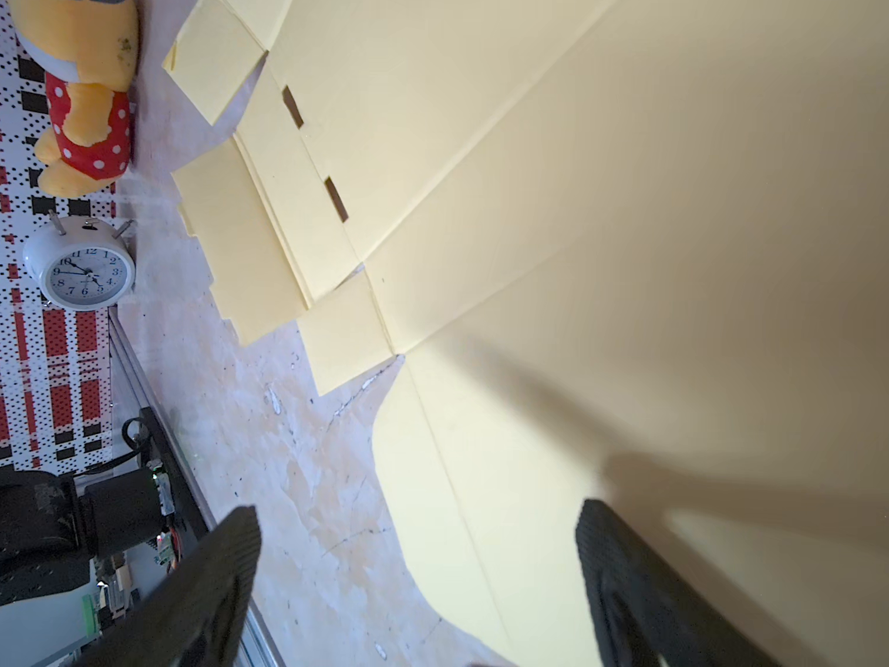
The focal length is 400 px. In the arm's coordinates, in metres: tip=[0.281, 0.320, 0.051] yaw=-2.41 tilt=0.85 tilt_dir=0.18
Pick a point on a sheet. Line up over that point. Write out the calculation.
Sheet: at (636, 206)
Where the gripper would land: (500, 471)
Offset right in the image ≈ 0.039 m
Offset up in the image ≈ 0.071 m
Image right, in the arm's axes = (cos(yaw), sin(yaw)) = (cos(-2.41), sin(-2.41)) = (-0.744, -0.668)
Image up, in the arm's axes = (-sin(yaw), cos(yaw)) = (0.668, -0.744)
Move = offset right · image right + offset up · image up = 0.039 · (-0.744, -0.668) + 0.071 · (0.668, -0.744) = (0.018, -0.079) m
Goal = tip + move = (0.281, 0.320) + (0.018, -0.079) = (0.299, 0.241) m
Length of the move = √(0.018² + (-0.079)²) = 0.081 m
Already lined up (within 0.02 m)? 0.081 ≥ 0.02, so no
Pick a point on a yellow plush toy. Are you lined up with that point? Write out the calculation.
Yellow plush toy: at (86, 103)
Where the gripper would land: (500, 471)
Offset right in the image ≈ -0.375 m
Offset up in the image ≈ 0.198 m
Image right, in the arm's axes = (cos(yaw), sin(yaw)) = (cos(-2.41), sin(-2.41)) = (-0.744, -0.668)
Image up, in the arm's axes = (-sin(yaw), cos(yaw)) = (0.668, -0.744)
Move = offset right · image right + offset up · image up = -0.375 · (-0.744, -0.668) + 0.198 · (0.668, -0.744) = (0.411, 0.103) m
Goal = tip + move = (0.281, 0.320) + (0.411, 0.103) = (0.692, 0.423) m
Length of the move = √(0.411² + 0.103²) = 0.424 m
Lined up (within 0.02 m)? 0.424 ≥ 0.02, so no
